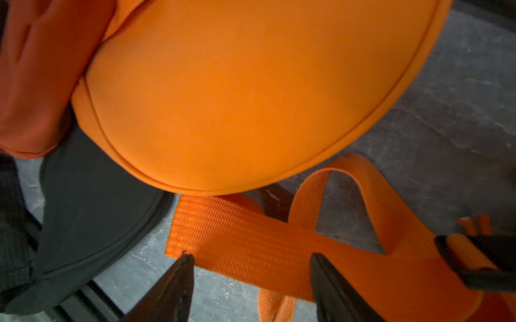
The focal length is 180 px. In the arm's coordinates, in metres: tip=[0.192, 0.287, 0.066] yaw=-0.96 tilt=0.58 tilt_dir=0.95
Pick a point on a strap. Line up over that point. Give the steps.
Strap: pixel (240, 244)
Spot straight below the gripper: (254, 260)
Gap right in the picture ~ -0.008 m
Gap up in the picture ~ 0.007 m
Picture right, in the arm's axes = (cos(yaw), sin(yaw)) = (cos(-0.96), sin(-0.96)) = (0.574, -0.819)
Picture up, in the arm's axes = (-sin(yaw), cos(yaw)) = (0.819, 0.574)
Move = gap right * picture right + gap up * picture up = -0.008 * (0.574, -0.819) + 0.007 * (0.819, 0.574) = (0.001, 0.011) m
Goal = tip + move = (0.192, 0.287) + (0.001, 0.011) = (0.193, 0.298) m
Distance to move = sqrt(0.001**2 + 0.011**2) = 0.011 m
Lined up before moving (within 0.02 m)? 0.011 < 0.02, so yes
